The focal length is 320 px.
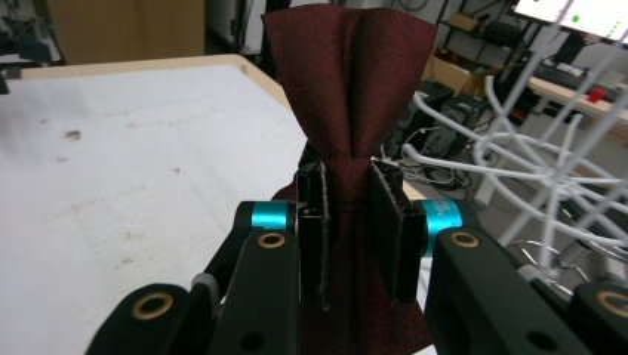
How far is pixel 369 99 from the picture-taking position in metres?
0.099

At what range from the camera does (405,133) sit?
1808 mm

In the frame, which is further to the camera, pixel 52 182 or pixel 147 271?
pixel 52 182

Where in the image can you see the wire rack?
[532, 148]

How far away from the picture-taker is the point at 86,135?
0.446m

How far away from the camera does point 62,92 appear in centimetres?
51.2

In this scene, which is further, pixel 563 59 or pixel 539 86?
pixel 563 59

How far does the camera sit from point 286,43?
0.318 feet

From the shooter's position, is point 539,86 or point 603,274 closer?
point 539,86

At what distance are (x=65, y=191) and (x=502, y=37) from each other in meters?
2.970

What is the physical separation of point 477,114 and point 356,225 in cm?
188.1

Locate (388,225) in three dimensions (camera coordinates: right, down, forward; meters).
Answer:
(0.019, 0.012, 0.083)

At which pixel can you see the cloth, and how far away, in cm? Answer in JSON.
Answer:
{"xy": [348, 80], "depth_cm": 10.5}

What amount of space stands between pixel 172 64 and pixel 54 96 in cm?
25.0

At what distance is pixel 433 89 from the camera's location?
68.60 inches

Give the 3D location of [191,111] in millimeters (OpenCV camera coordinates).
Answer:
(-207, -111, 546)

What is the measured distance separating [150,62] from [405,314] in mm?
755

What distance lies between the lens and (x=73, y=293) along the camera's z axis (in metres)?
0.282

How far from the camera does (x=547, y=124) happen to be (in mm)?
1518
